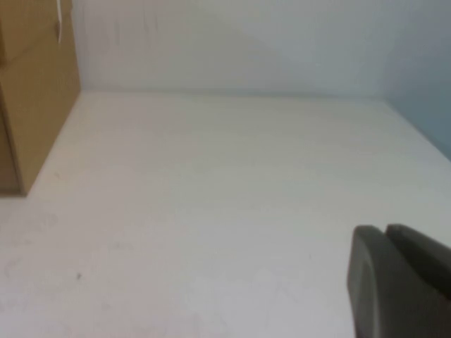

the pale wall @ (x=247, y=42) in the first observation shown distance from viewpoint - 713 mm
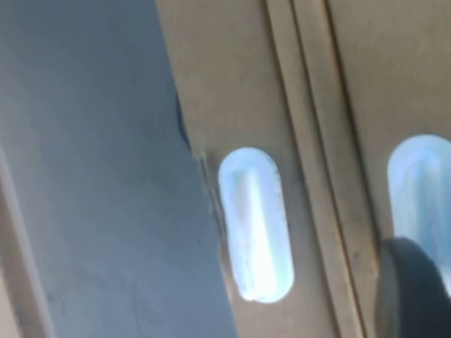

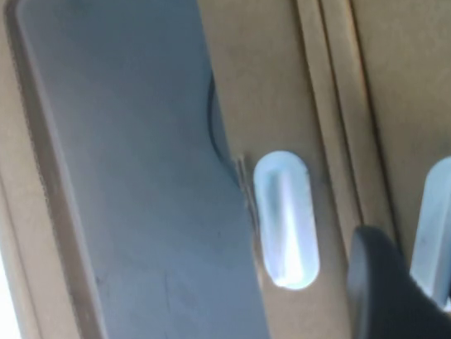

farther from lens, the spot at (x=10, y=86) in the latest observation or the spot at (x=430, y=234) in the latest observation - The spot at (x=10, y=86) in the latest observation
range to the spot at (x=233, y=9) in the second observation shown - 140 mm
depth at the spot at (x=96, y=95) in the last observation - 175 mm
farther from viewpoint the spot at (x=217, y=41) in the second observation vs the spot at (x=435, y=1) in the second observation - The spot at (x=217, y=41) in the second observation
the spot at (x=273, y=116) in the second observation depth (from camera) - 141 mm
